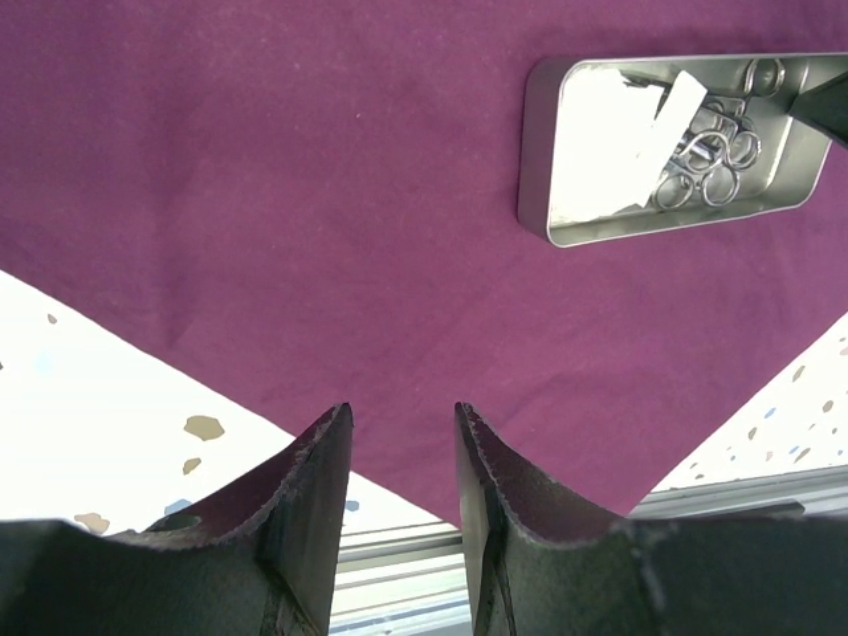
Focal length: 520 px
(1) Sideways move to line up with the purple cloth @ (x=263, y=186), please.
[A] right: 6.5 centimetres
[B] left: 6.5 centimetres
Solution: B
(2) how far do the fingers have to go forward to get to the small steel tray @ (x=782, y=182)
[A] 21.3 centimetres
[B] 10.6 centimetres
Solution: A
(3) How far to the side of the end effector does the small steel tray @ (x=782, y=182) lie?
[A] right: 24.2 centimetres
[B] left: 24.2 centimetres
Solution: A
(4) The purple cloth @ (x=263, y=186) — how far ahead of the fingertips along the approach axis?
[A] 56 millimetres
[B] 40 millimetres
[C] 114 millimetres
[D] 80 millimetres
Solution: C
